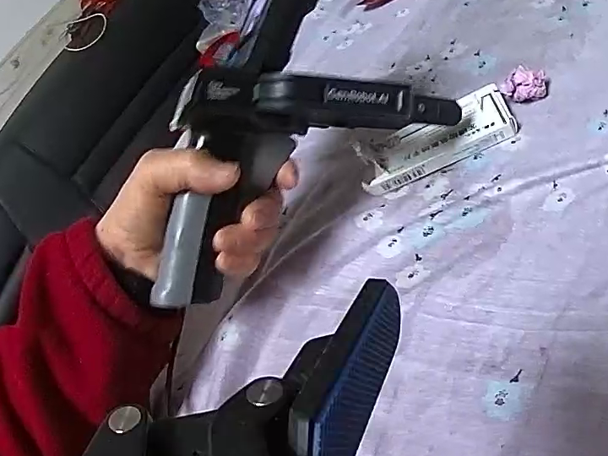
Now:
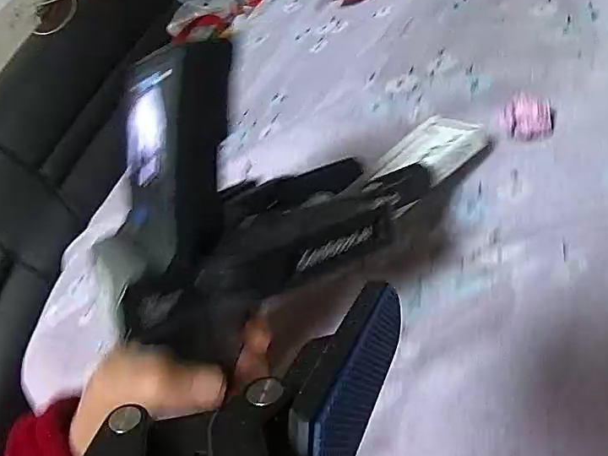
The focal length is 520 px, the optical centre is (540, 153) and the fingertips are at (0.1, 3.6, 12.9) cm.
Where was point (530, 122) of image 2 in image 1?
[527, 88]
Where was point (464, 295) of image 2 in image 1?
[468, 222]
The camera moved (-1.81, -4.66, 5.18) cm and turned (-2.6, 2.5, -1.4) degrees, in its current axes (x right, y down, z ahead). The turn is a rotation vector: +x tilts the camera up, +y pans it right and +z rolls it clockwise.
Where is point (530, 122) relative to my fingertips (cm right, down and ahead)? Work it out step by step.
In image 1: (527, 88)
Lens distortion: small
With the camera's turn undone = (527, 88) rotated by (2.6, -2.5, 1.4) degrees = (506, 63)
Parallax in y = 63 - 122 = -59 px
Pixels from centre = 63 - 153 = -90 px
Depth = (focal length × move down - pixels from centre × move ahead) / parallax = (520 × (-4.66) - (-90) × 5.18) / (-59) = (-2423.2 - (-466.2)) / (-59) = -1957 / (-59) = 33.2 cm
Right of the camera = (x - centre x) × depth / focal length = (530 - 540) × 33.2 / 520 = -0.6 cm
Down from the camera = (y - centre y) × depth / focal length = (122 - 153) × 33.2 / 520 = -2.0 cm
Offset = (right, down, depth) - fingertips = (-0.6, -2.0, 33.2) - (0.1, 3.6, 12.9) = (-0.7, -5.6, 20.3) cm
Is that point where the fingertips would close? no
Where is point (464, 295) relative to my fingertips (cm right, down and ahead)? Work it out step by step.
In image 1: (468, 222)
Lens distortion: small
With the camera's turn undone = (468, 222) rotated by (2.6, -2.5, 1.4) degrees = (444, 196)
Parallax in y = 196 - 295 = -99 px
Pixels from centre = 196 - 153 = 43 px
Depth = (focal length × move down - pixels from centre × move ahead) / parallax = (520 × (-4.66) - 43 × 5.18) / (-99) = (-2423.2 - 222.74) / (-99) = -2645.94 / (-99) = 26.7 cm
Right of the camera ≈ -4.1 cm
Down from the camera ≈ 7.5 cm
Offset = (right, down, depth) - fingertips = (-4.1, 7.5, 26.7) - (0.1, 3.6, 12.9) = (-4.2, 3.9, 13.8) cm
Is that point where the fingertips would close? no
